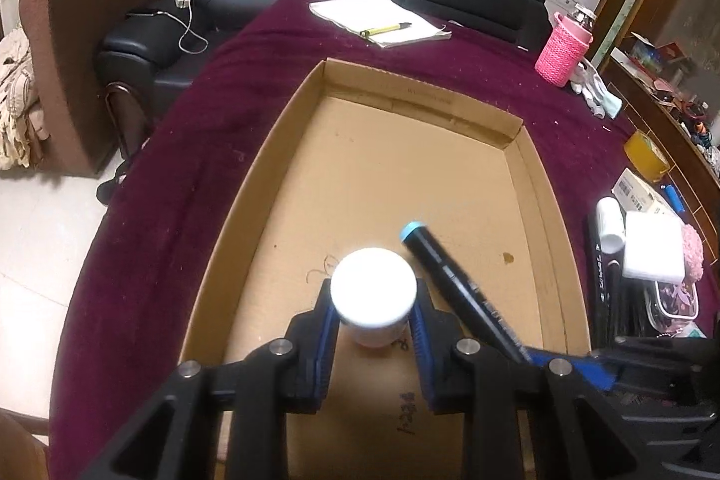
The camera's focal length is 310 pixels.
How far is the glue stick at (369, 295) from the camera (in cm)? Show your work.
True span ≈ 2.8 cm
Opposite edges: (331, 283), (411, 309)
Span in pixels = √((411 - 331)² + (309 - 283)²) = 84 px
Distance from the camera = focal length × true span / span in pixels = 310 × 2.8 / 84 = 10.3 cm
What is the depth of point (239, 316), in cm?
13.8
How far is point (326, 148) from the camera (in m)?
0.228
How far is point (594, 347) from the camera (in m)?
0.170
